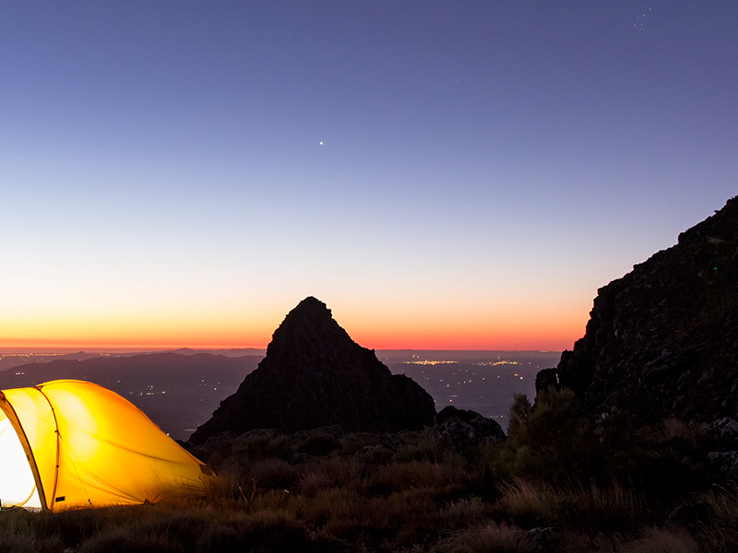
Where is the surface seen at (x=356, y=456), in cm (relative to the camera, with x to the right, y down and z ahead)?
(-35, 381, 1452)

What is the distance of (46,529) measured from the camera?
7096 millimetres

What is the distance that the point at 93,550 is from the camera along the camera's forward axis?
6.27 metres

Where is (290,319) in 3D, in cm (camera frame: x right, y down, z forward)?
(-498, 262, 4112)

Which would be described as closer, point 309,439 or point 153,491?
point 153,491

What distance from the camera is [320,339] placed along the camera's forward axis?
40.6 meters

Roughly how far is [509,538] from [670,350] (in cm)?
1951

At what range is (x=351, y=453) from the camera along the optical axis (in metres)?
16.9

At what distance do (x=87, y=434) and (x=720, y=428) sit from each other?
9116 millimetres

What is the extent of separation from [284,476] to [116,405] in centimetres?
335

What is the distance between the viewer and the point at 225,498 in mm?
9827

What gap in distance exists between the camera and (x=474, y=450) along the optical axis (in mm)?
14667

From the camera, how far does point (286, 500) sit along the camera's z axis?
30.9 ft

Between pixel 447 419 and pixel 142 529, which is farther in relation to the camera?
pixel 447 419

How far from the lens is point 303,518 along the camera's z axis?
844 cm

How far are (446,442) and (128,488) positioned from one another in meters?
8.08

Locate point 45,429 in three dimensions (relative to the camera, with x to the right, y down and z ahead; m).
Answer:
(-4.75, 2.27, 9.32)

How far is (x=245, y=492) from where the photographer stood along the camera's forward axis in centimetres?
1051

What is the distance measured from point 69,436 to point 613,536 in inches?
281

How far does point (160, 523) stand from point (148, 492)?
2743 millimetres

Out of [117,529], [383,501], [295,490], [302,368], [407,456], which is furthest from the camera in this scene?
[302,368]

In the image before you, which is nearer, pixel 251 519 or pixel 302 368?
pixel 251 519

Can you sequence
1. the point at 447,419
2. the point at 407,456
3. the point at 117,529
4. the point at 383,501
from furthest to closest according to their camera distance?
the point at 447,419 → the point at 407,456 → the point at 383,501 → the point at 117,529
